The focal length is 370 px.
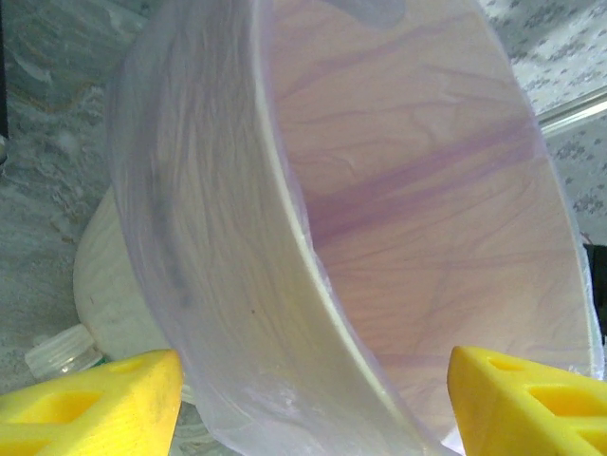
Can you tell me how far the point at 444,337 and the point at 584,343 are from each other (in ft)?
0.297

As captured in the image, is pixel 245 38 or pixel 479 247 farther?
pixel 479 247

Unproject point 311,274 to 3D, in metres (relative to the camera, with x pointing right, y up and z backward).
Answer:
(0.001, -0.009, -0.078)

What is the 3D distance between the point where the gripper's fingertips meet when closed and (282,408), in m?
0.021

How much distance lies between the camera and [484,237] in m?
0.277

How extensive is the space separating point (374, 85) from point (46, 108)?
28.7 centimetres

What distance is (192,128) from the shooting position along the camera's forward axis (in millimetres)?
95

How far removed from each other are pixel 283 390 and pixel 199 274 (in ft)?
0.127

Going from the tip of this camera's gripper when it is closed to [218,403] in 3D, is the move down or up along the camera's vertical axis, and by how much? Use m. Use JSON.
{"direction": "down", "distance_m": 0.022}

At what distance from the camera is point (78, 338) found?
29.0cm

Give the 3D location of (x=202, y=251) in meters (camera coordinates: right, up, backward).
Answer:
(-0.028, -0.006, -0.099)

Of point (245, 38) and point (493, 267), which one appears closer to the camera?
point (245, 38)

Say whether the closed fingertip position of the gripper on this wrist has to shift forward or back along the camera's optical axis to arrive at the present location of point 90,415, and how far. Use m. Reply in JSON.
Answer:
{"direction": "back", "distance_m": 0.031}

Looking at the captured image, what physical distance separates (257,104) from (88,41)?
0.393 m

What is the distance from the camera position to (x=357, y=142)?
1.055 ft

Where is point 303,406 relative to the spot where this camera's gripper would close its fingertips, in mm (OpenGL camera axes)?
(-3, -12, -5)

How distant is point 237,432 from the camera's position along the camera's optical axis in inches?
4.91

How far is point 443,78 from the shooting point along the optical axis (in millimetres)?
266

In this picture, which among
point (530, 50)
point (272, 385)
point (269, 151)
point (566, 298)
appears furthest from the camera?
point (530, 50)

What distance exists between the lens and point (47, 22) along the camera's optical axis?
0.349 metres

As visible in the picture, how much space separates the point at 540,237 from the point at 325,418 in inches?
8.78

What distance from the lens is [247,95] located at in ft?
0.271

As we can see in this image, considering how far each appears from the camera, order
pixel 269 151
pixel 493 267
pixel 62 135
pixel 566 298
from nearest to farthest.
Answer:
pixel 269 151 → pixel 566 298 → pixel 493 267 → pixel 62 135

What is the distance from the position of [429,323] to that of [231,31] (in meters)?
0.265

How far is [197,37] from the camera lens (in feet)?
0.310

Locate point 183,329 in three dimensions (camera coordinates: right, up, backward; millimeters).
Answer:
(-39, -32, -117)
